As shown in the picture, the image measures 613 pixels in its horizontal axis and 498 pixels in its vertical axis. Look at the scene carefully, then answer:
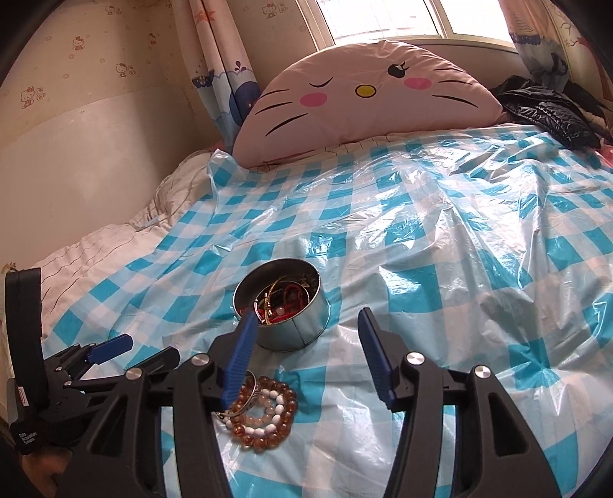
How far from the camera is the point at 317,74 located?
69.1cm

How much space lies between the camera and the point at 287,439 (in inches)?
5.58

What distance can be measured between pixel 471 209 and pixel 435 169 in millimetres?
231

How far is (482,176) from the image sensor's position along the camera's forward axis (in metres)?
0.384

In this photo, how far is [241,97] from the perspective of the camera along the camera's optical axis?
82.4 centimetres

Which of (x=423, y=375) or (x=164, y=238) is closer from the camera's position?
(x=423, y=375)

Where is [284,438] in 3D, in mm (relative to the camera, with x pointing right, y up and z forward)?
(-19, -142, 143)

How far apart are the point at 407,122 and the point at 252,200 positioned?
1.910 feet

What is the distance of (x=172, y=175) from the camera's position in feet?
2.568

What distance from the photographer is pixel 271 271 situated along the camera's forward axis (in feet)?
0.928

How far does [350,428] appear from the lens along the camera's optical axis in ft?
0.441

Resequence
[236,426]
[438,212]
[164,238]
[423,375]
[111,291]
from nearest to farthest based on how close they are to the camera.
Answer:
1. [423,375]
2. [236,426]
3. [438,212]
4. [111,291]
5. [164,238]

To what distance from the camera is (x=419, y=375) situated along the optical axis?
6.6 centimetres

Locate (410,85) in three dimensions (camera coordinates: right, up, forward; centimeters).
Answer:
(35.4, 59.1, 59.3)

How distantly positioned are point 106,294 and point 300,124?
31.34 inches

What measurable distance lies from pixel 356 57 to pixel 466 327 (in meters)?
0.932

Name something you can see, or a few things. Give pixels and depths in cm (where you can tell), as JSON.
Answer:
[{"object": "black jacket", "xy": [548, 111]}, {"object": "pink cat-face cushion", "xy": [364, 100], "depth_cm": 67.2}]

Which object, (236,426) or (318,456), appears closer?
(318,456)
